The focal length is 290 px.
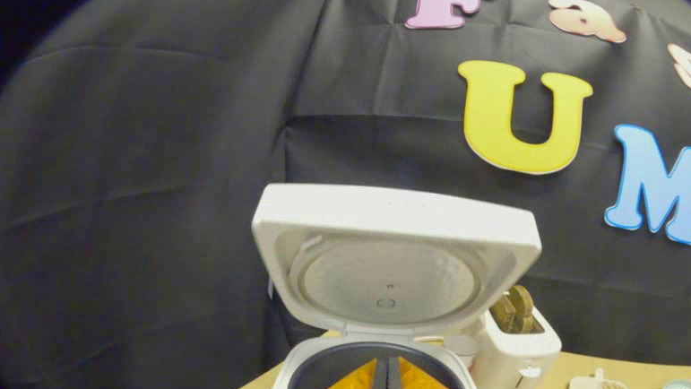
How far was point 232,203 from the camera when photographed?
79.1 centimetres

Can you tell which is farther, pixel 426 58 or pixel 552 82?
pixel 426 58

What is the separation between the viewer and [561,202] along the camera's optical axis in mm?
562

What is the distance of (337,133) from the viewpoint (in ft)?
2.895

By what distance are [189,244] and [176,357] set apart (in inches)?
14.83

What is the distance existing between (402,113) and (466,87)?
20.2 centimetres

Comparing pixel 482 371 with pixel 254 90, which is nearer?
pixel 482 371

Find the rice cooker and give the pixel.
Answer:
(387, 308)

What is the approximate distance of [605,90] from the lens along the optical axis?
1.579 feet

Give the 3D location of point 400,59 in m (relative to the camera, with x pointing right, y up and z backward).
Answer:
(0.150, 0.490, -0.798)

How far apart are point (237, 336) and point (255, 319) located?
0.325 ft

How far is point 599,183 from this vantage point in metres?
0.507

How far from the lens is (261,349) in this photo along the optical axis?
85.2 cm

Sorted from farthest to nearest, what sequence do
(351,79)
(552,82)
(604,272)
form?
(351,79), (552,82), (604,272)

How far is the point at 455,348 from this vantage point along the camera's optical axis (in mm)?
376

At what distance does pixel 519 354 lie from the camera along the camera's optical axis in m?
0.310

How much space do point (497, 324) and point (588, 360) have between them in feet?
1.259

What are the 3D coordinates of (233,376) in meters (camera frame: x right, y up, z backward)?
(-0.418, -0.665, -0.732)
